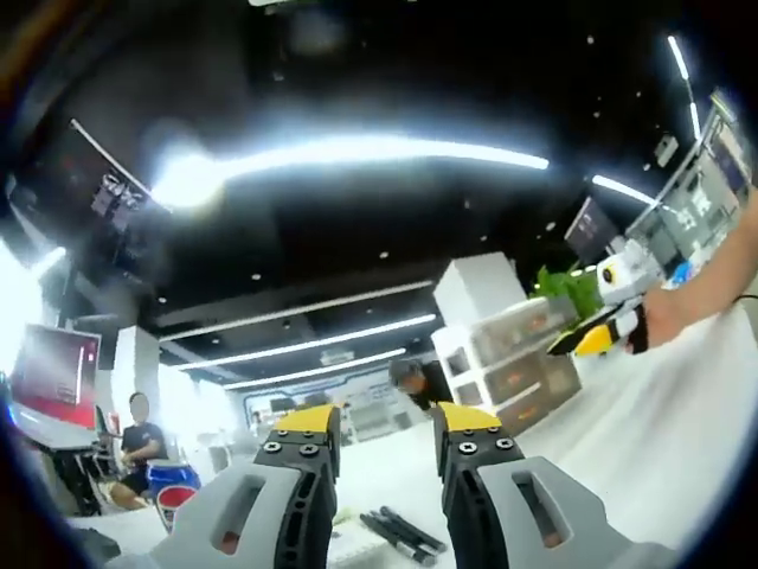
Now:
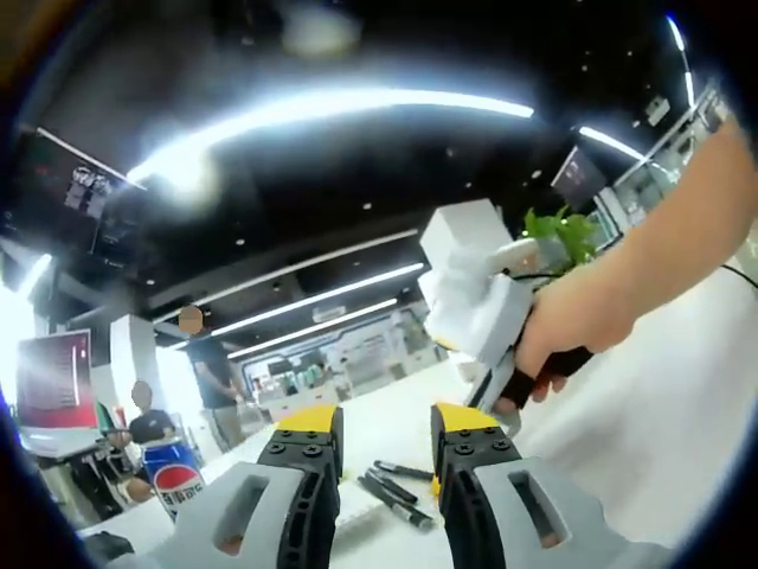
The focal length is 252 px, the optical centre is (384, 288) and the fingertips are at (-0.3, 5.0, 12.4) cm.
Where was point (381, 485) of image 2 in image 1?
[385, 526]
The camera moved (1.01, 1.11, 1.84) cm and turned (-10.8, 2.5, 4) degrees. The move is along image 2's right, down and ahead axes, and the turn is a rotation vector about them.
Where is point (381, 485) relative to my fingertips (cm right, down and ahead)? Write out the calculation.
In image 1: (385, 526)
Lens distortion: too large to triangulate
Estimated depth ≈ 19.6 cm
Right of the camera ≈ -0.2 cm
Down from the camera ≈ 19.7 cm
Offset = (right, down, depth) - fingertips = (-0.2, 19.7, 19.6) - (-0.3, 5.0, 12.4) = (0.1, 14.7, 7.2) cm
Between the fingers? no
